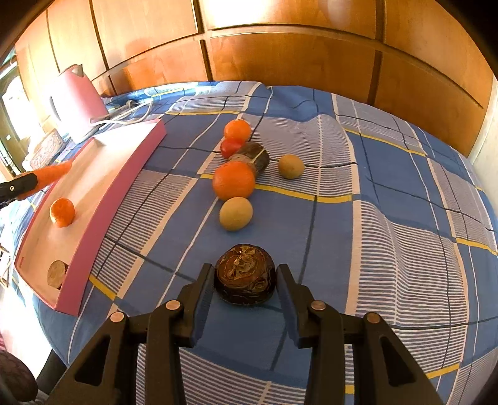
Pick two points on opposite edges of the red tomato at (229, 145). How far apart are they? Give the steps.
Real span ≈ 2.6 cm
Opposite edges: (221, 154), (237, 138)
Span in pixels = √((237 - 221)² + (154 - 138)²) = 23 px
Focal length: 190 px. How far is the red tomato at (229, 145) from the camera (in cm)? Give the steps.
Distance = focal length × real span / span in pixels = 190 × 2.6 / 23 = 21.5 cm
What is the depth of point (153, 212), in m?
0.181
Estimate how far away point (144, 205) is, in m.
0.188
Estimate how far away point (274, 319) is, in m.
0.115
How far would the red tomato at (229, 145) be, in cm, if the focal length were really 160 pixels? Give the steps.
Distance = focal length × real span / span in pixels = 160 × 2.6 / 23 = 18.1 cm
